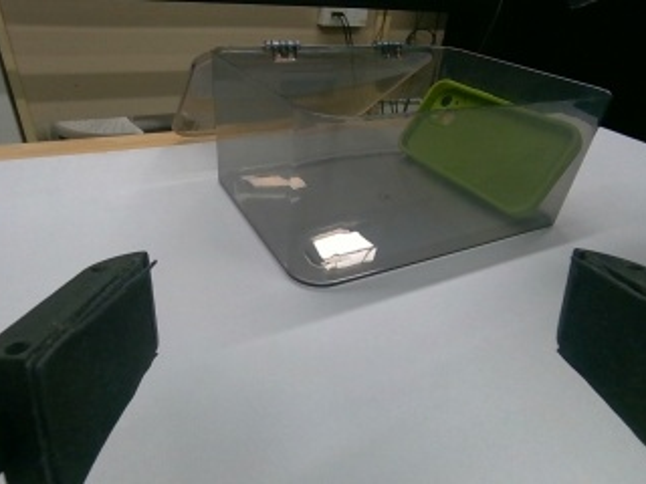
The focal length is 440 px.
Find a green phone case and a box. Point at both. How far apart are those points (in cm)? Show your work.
Green phone case: pixel (499, 148), depth ≈ 25.4 cm
Box: pixel (402, 150), depth ≈ 21.9 cm
Difference in the image plane ≈ 6.4 cm
Depth difference = 25.4 - 21.9 = 3.5 cm
Straight-line distance = √(difference in the image plane² + depth difference²) = √(6.4² + 3.5²) = 7.3 cm
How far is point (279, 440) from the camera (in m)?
0.167
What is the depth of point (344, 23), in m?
1.432
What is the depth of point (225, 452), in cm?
16.1
